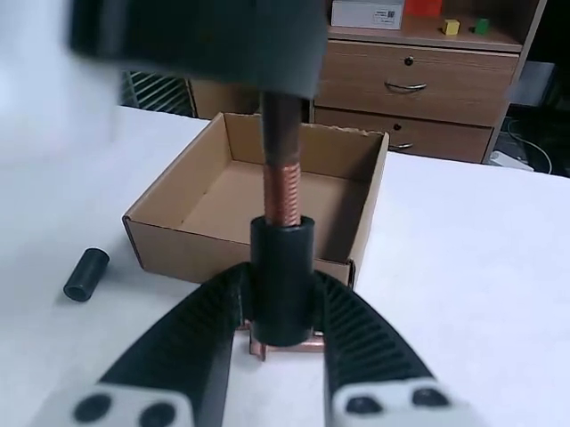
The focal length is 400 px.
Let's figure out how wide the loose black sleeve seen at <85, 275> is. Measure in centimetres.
1.8 centimetres

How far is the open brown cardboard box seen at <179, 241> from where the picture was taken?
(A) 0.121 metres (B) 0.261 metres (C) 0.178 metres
B

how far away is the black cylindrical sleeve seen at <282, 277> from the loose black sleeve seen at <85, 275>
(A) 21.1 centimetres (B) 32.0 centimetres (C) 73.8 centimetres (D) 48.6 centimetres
A

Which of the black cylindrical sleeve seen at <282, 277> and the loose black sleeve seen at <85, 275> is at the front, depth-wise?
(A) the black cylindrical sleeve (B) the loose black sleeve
A

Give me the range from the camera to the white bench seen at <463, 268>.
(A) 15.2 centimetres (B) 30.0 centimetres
B

